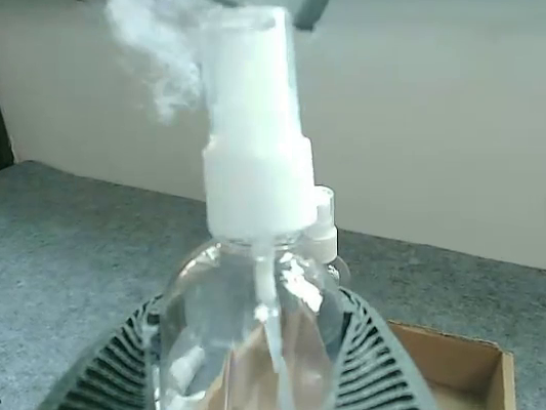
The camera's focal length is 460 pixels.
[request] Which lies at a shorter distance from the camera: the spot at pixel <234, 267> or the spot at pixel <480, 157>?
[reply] The spot at pixel <234, 267> is closer.
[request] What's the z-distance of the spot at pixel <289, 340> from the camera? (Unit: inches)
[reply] About 4.0 inches.
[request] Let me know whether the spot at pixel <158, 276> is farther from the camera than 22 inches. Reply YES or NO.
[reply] NO
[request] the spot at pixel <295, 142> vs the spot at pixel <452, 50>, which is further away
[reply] The spot at pixel <452, 50> is the more distant one.
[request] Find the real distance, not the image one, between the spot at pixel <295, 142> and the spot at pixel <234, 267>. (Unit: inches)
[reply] approx 1.2 inches
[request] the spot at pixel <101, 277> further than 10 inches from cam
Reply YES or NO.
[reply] YES
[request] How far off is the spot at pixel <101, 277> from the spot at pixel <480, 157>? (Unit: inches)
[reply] Estimated: 14.3 inches.
